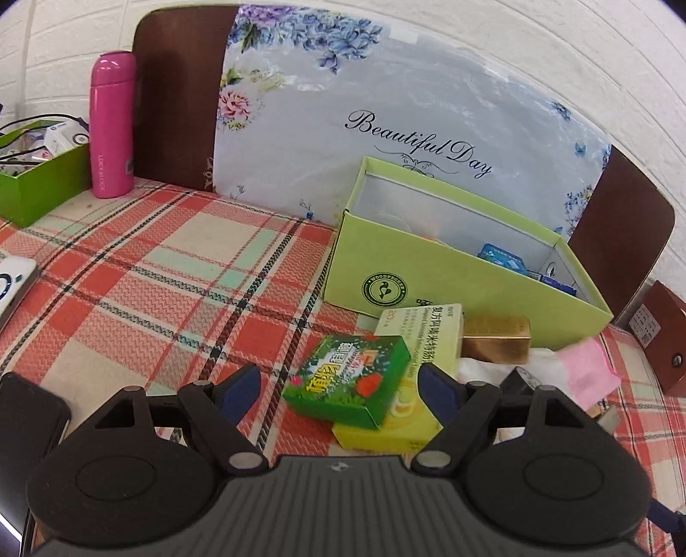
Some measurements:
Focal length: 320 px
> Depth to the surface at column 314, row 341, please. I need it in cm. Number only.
23.8
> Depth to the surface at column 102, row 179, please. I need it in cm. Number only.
31.1
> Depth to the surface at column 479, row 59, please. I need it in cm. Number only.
25.0
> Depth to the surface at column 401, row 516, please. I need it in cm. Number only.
4.4
